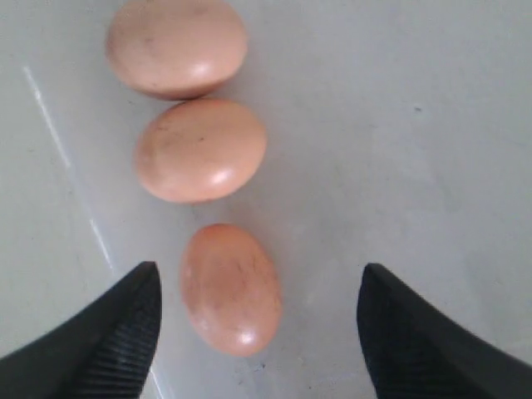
Operator: Does the brown egg at pixel (229, 283) measure less than 9 centimetres from side to side?
[A] No
[B] Yes
Robot: B
Operator: How far is the brown egg at pixel (229, 283) from where the picture was taken?
[A] 11 centimetres
[B] 24 centimetres
[C] 17 centimetres
Robot: C
